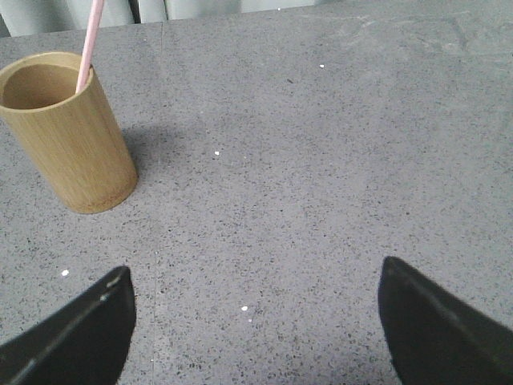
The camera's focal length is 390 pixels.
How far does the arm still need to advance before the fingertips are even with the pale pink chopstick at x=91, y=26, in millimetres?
Something like 222 mm.
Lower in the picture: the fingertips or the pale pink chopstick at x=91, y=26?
The fingertips are lower in the picture.
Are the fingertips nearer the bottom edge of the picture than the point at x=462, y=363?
No.
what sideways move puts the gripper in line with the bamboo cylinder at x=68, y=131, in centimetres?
About 14.7 cm left, I think.
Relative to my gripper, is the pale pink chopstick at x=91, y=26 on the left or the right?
Easy: left.
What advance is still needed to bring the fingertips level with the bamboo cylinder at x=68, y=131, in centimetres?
20.1 cm more.
